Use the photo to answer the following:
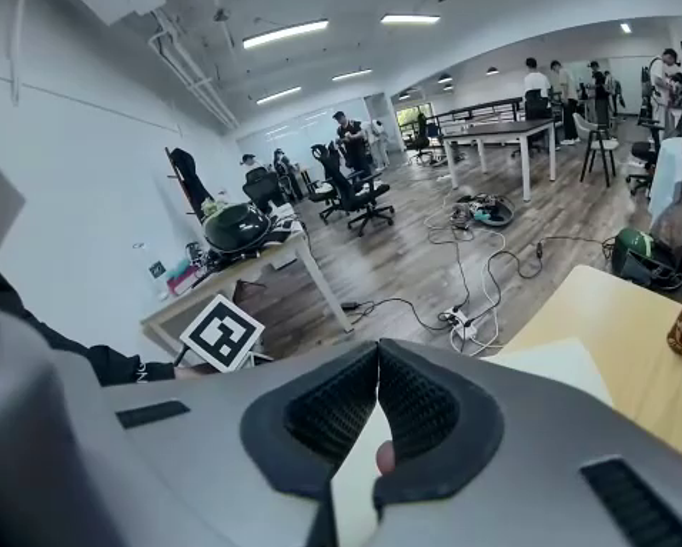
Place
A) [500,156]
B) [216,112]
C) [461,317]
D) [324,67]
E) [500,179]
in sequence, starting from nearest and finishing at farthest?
[461,317] → [500,179] → [500,156] → [216,112] → [324,67]

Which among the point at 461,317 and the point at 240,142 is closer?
the point at 461,317

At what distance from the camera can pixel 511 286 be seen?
1.088 meters

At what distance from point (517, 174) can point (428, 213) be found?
1.504 metres

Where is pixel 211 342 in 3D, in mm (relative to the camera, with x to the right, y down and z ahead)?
(-134, 74, 216)

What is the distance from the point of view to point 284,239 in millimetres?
1043

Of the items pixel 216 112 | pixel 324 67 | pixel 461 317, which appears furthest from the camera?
pixel 324 67

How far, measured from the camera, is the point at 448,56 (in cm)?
285.0

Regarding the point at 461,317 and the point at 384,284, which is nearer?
the point at 461,317

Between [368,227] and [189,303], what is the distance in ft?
6.880

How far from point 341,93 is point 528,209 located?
5166 millimetres

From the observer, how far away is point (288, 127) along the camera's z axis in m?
4.614

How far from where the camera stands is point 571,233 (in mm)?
1062

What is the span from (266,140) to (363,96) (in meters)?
2.754

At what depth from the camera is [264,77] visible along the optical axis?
12.828 feet

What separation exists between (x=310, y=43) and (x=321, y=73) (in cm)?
89.9

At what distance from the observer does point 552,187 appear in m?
1.551

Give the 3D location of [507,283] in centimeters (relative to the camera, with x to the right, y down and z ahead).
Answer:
(103.0, 10.2, 112.1)

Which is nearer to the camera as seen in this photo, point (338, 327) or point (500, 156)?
point (338, 327)

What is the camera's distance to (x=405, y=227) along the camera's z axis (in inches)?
88.26

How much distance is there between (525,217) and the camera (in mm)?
1458

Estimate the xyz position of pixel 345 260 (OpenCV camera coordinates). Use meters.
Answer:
(0.048, -0.129, 2.207)

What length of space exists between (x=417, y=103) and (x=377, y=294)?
5331 mm
